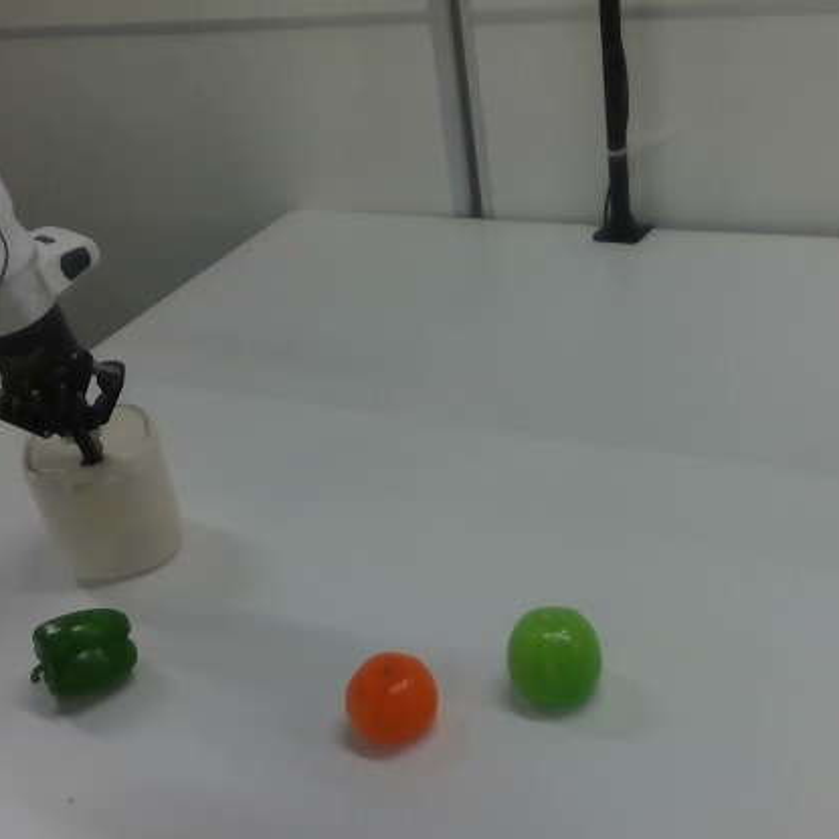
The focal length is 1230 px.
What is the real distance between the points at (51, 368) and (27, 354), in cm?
2.6
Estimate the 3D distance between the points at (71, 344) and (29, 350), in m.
0.044
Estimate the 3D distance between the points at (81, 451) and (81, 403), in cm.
5.7
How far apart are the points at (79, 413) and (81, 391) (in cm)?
2.3
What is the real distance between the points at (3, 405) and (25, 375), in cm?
7.2
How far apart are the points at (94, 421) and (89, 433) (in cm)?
1.6
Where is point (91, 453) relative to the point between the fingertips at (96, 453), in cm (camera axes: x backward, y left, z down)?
1.2, 0.0, 0.0
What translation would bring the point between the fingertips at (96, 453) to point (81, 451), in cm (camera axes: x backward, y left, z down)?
1.9, 0.8, -0.1
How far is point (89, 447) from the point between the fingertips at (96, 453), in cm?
2.1
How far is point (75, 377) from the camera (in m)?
1.121
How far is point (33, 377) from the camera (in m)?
1.083
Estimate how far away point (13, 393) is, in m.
1.124
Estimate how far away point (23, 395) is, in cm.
112.7
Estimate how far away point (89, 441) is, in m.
1.177
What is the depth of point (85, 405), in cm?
116.9
